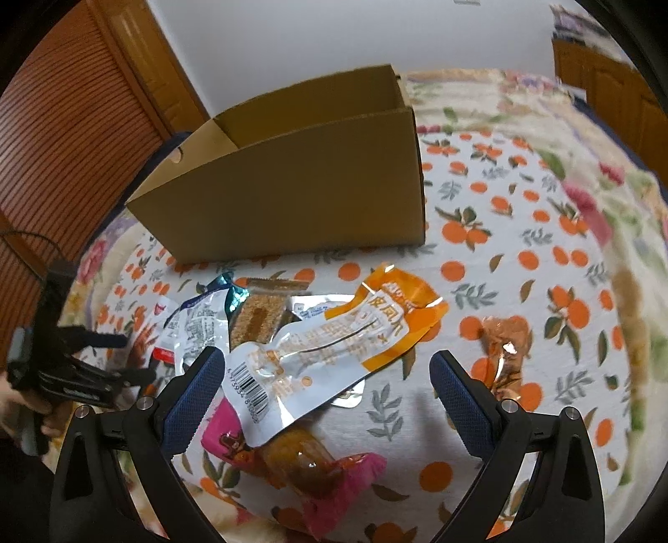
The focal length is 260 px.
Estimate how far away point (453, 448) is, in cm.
12.0
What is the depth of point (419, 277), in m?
0.202
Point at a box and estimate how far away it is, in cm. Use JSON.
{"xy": [314, 164], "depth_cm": 17.0}
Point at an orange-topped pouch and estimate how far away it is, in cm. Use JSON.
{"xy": [277, 381], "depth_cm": 14.7}
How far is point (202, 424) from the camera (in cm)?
17.6
